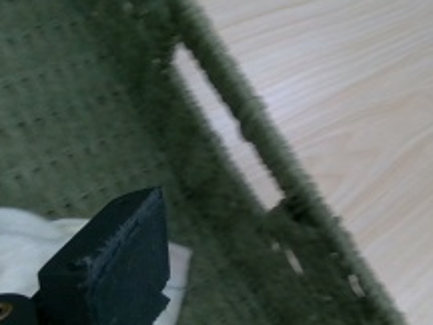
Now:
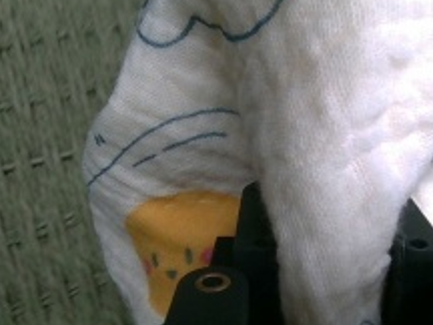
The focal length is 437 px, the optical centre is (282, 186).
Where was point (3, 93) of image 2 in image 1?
out of view
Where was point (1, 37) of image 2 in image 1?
out of view
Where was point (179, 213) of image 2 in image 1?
out of view
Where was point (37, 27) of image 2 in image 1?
out of view
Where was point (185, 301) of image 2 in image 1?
on the gripper
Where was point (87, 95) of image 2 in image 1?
out of view
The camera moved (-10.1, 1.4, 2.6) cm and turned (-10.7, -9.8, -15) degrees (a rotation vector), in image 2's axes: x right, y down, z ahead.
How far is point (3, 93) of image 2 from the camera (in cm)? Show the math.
Same point in image 1: out of view, so can't triangulate
Estimated depth ≈ 17.3 cm
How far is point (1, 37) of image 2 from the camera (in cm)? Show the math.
Same point in image 1: out of view, so can't triangulate
Estimated depth ≈ 17.5 cm
